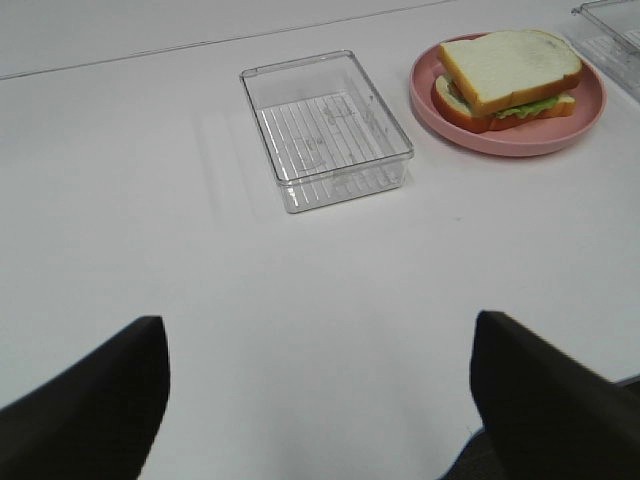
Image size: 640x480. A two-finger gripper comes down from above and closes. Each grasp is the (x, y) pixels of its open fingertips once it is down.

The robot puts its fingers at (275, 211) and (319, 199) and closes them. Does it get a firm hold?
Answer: No

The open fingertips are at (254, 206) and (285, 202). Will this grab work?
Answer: No

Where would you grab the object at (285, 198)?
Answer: [[249, 149], [274, 144]]

